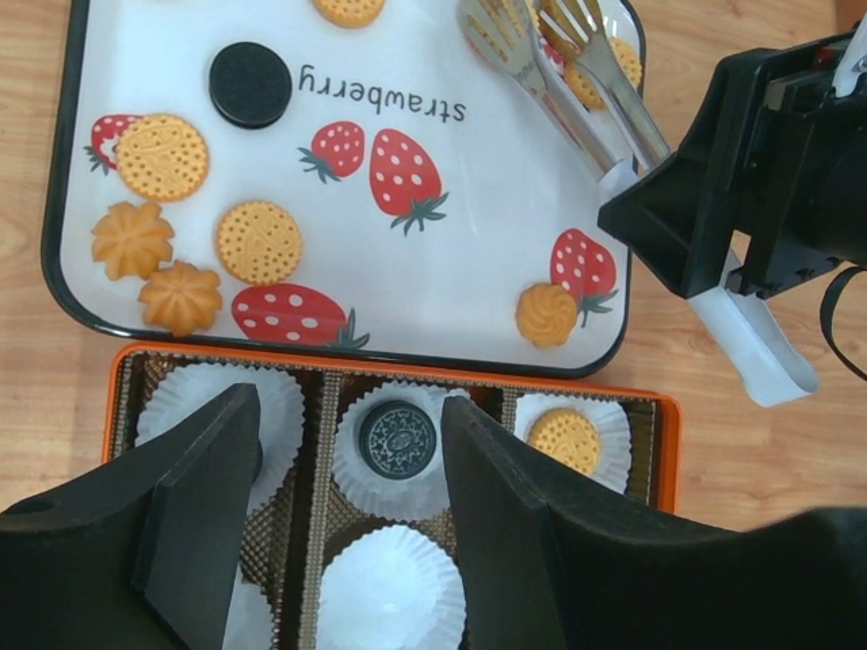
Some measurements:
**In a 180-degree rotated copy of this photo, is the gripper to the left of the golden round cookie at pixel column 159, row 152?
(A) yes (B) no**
(A)

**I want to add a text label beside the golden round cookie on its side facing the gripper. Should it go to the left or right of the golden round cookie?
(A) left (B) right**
(B)

